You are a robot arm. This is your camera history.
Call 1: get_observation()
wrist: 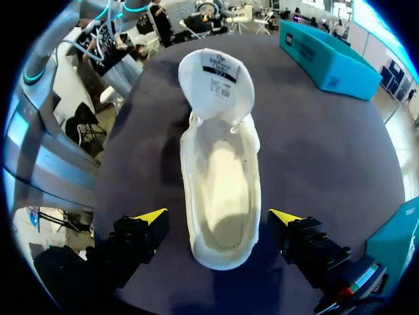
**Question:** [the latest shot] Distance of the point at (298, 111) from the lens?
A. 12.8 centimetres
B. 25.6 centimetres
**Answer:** B. 25.6 centimetres

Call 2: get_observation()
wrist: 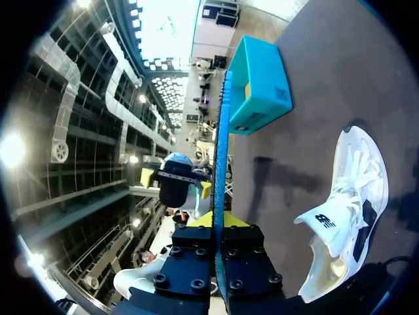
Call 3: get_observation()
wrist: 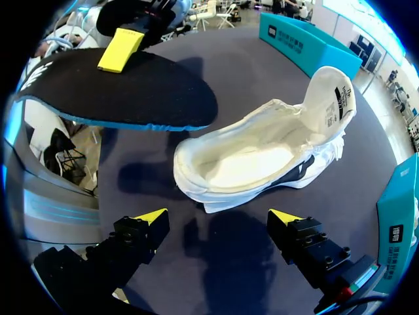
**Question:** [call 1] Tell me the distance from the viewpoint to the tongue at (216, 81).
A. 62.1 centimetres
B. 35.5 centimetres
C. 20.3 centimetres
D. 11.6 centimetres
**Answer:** D. 11.6 centimetres

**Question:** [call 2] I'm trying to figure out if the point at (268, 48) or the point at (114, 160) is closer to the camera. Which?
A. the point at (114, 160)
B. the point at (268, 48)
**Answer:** B. the point at (268, 48)

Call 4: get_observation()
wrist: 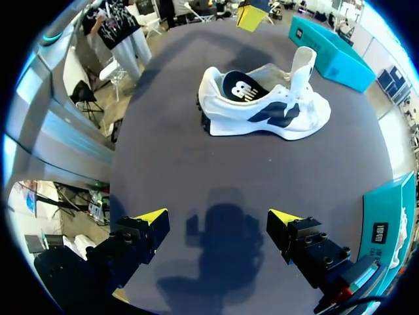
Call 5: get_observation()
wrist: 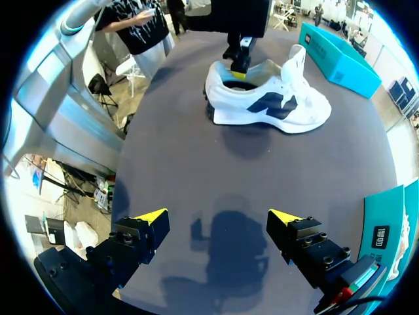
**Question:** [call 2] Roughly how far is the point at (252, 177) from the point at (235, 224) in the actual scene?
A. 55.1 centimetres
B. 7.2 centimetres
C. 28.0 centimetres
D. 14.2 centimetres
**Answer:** A. 55.1 centimetres

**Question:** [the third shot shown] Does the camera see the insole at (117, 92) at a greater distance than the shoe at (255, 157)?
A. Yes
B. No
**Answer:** B. No

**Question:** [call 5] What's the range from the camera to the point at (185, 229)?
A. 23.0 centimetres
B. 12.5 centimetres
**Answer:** A. 23.0 centimetres

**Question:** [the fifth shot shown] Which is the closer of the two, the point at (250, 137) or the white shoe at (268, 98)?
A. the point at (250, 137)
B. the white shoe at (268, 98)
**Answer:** B. the white shoe at (268, 98)

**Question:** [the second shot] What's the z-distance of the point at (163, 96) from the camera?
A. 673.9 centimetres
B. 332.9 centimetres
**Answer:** A. 673.9 centimetres

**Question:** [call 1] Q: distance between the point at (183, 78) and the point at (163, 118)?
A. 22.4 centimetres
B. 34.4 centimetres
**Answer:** A. 22.4 centimetres

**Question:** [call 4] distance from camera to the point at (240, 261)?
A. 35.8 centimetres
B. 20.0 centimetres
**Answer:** B. 20.0 centimetres

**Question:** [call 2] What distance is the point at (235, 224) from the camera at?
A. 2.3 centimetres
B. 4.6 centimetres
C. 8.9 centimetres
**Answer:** C. 8.9 centimetres

